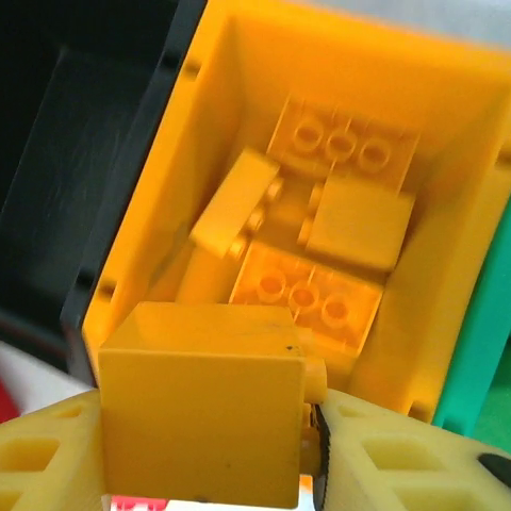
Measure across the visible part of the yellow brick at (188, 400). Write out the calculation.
Physical size: about 3.7 cm
Edges: (102, 395), (304, 409)
Size in the image = sqrt((304 - 102)^2 + (409 - 395)^2) = 202 px
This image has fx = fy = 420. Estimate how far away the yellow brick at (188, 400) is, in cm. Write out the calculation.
Depth = focal length * physical size / size in the image = 420 * 3.7 / 202 = 7.7 cm
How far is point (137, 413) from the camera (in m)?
0.08
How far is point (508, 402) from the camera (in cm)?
14.4
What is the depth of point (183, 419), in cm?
7.7
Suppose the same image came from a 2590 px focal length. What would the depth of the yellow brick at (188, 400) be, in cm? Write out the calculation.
Depth = focal length * physical size / size in the image = 2590 * 3.7 / 202 = 47.4 cm
